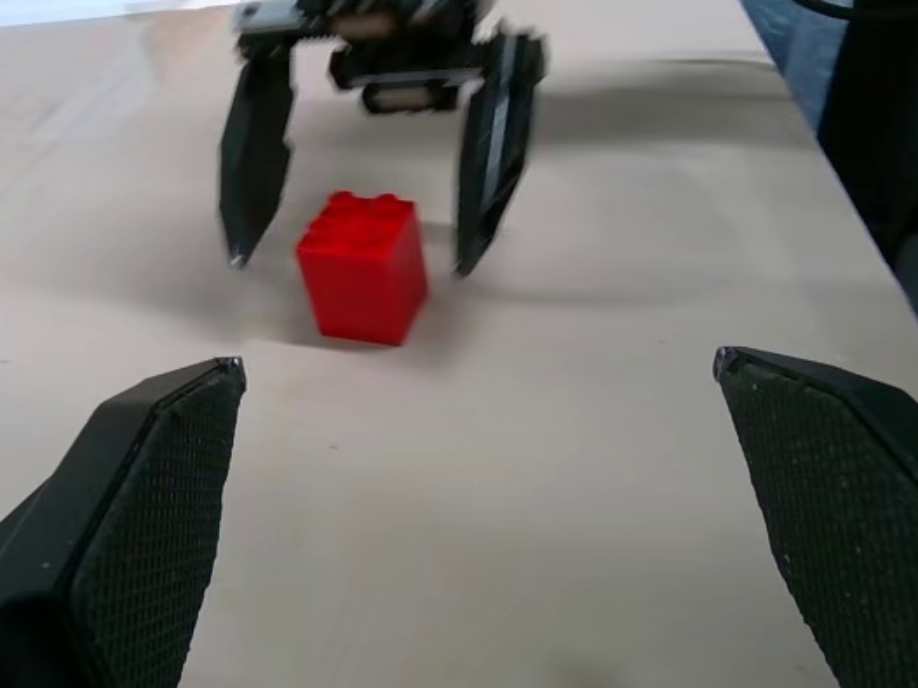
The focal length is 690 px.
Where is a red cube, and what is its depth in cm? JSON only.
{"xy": [364, 265], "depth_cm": 20.9}
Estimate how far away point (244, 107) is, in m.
0.232
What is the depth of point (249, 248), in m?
0.236
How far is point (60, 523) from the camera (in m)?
0.061
